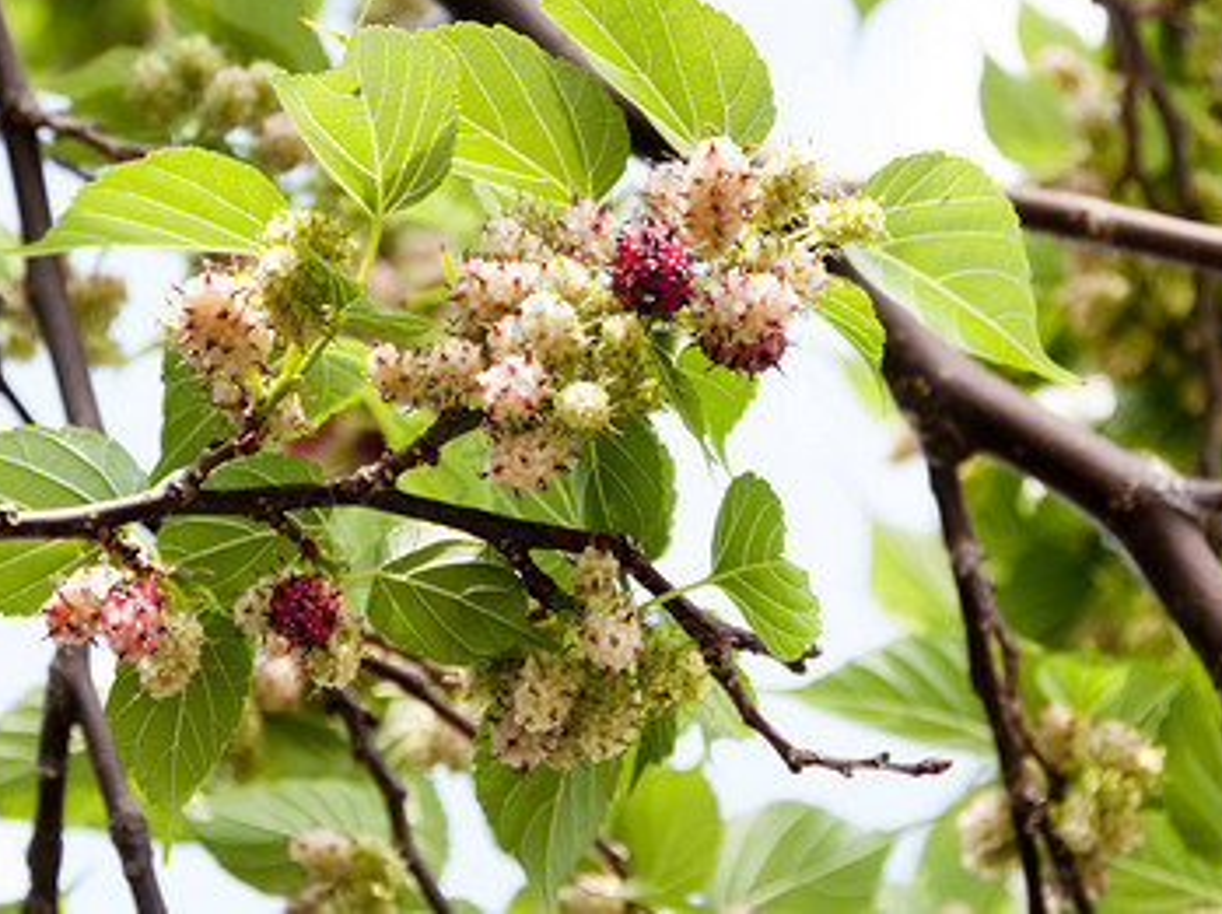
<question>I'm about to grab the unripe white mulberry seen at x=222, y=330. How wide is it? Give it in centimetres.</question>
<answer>~1.4 cm</answer>
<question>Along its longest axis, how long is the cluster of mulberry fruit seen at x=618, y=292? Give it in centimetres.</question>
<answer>~7.6 cm</answer>
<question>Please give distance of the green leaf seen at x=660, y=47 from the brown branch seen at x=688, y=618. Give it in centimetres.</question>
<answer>~8.9 cm</answer>
